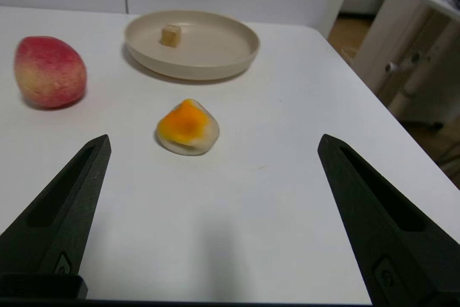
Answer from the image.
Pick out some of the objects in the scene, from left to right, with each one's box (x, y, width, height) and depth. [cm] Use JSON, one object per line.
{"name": "beige round plate", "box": [125, 11, 135, 69], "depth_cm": 47.5}
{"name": "orange and white stone", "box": [157, 99, 63, 56], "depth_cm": 27.6}
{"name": "small tan cube", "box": [161, 25, 20, 23], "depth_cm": 44.7}

